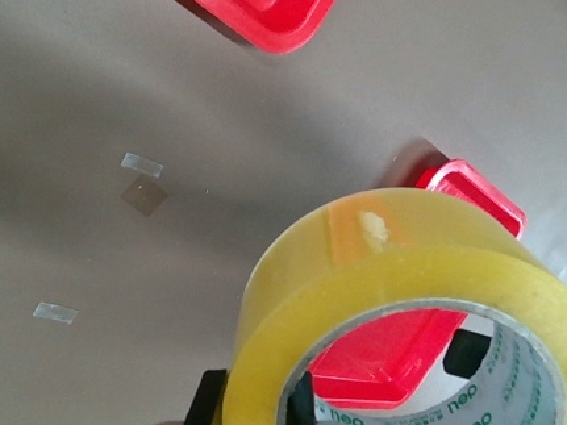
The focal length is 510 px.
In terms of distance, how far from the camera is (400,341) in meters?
0.70

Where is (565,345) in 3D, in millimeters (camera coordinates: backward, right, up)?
(-130, 73, -34)

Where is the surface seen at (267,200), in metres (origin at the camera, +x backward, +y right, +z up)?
(-0.453, -0.014, 0.011)

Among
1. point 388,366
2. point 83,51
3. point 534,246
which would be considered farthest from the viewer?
point 534,246

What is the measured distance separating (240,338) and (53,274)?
11.11 inches

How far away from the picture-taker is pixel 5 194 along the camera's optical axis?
1.071 ft

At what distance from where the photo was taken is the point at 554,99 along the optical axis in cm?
64.8

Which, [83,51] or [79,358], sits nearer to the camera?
[83,51]

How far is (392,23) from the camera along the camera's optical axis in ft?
1.44

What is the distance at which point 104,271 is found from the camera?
39.4 centimetres

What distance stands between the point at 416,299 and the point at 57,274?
318 millimetres

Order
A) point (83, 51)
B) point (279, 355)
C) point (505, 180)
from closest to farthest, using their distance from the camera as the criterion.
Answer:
point (279, 355) < point (83, 51) < point (505, 180)

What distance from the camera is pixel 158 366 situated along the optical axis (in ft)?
1.56

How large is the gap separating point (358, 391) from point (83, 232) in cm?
45.2

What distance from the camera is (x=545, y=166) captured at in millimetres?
718

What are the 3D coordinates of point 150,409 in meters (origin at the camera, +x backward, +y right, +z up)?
(-0.496, -0.129, -0.191)

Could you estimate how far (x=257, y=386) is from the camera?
133mm

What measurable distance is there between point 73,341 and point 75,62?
22.1 centimetres

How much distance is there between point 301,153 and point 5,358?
284mm

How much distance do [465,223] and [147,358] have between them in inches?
15.42

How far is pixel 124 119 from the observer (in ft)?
1.14

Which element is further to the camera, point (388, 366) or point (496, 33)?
point (388, 366)
